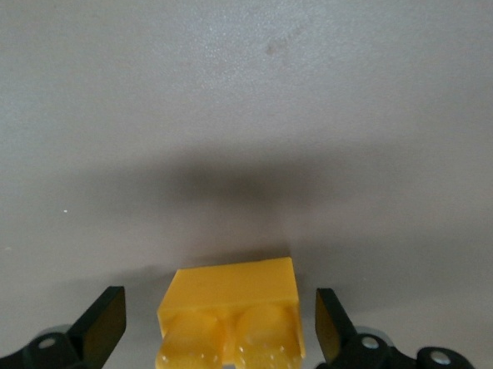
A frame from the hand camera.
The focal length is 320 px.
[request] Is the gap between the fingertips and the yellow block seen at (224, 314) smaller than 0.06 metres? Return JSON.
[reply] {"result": true}
